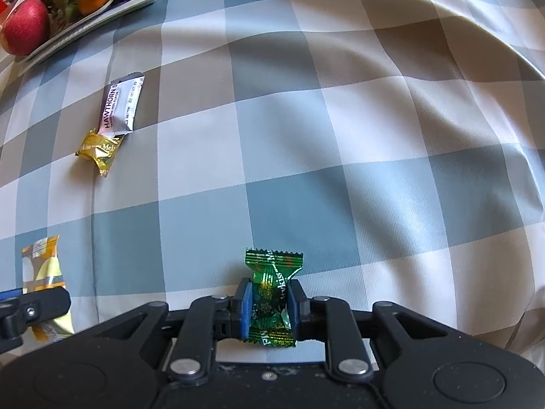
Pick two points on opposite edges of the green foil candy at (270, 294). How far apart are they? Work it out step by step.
True size ≈ 4.9 cm
Edge pixels: (266, 345), (274, 250)
Size in the image = √((274 - 266)² + (345 - 250)²) = 95 px
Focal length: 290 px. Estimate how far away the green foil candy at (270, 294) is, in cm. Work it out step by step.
Depth = focal length × true size / size in the image = 290 × 4.9 / 95 = 15.0 cm
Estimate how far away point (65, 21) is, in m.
0.236
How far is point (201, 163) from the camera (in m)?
0.192
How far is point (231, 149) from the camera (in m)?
0.191
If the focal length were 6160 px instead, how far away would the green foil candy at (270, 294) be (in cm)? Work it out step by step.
Depth = focal length × true size / size in the image = 6160 × 4.9 / 95 = 317.7 cm
